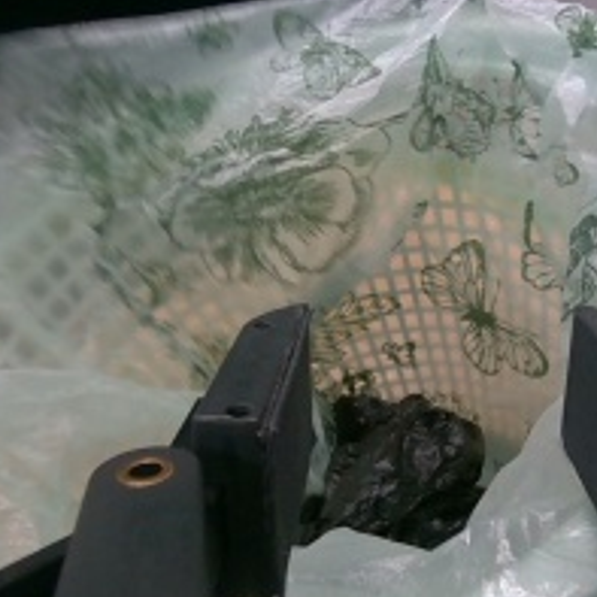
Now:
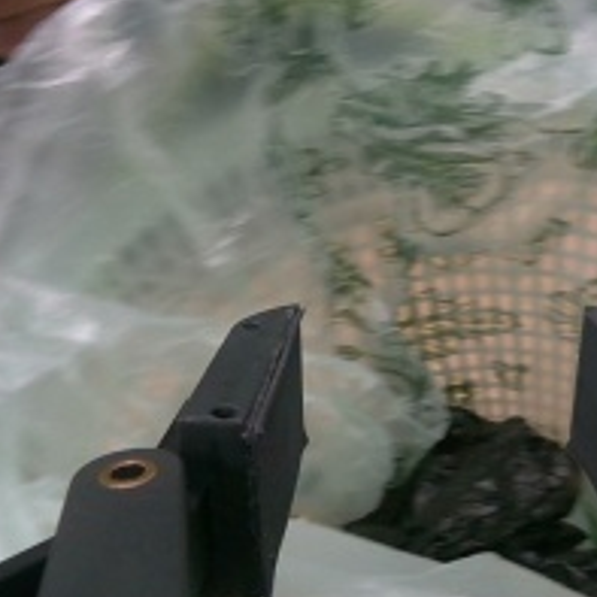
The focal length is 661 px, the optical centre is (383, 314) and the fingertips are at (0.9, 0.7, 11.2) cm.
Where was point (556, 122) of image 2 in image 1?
[376, 113]
